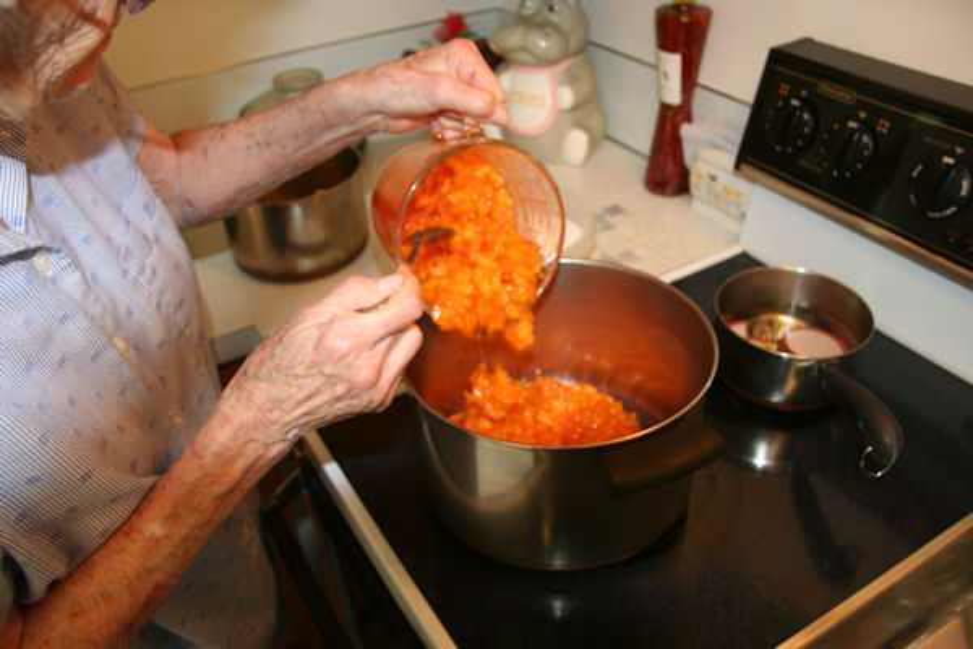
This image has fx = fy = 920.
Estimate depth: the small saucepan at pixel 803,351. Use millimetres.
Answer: 902 millimetres
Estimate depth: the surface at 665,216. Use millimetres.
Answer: 1170 millimetres
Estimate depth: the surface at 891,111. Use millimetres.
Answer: 858 millimetres
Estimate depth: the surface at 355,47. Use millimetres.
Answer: 1273 millimetres
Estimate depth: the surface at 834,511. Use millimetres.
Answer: 799 millimetres
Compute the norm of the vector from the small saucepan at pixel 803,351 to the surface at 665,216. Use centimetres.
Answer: 32.4 centimetres
